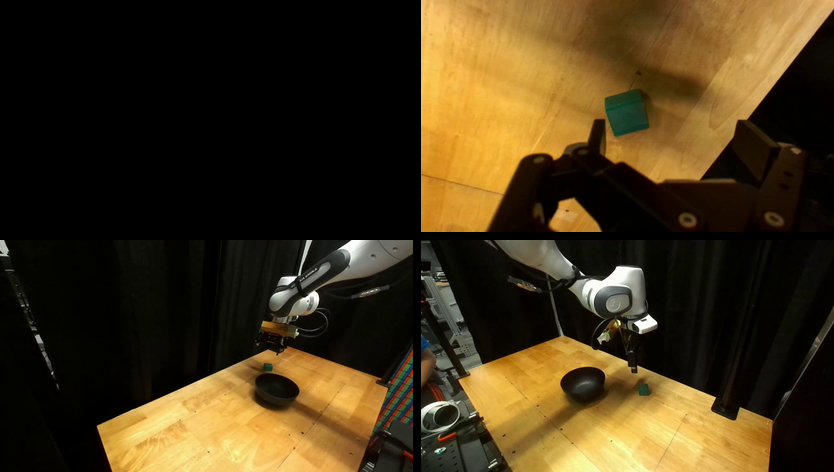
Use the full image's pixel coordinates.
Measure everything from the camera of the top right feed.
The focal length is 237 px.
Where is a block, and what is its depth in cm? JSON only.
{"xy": [626, 113], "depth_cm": 25.4}
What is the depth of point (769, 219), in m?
0.068
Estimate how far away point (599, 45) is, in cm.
25.6
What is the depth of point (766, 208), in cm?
7.1
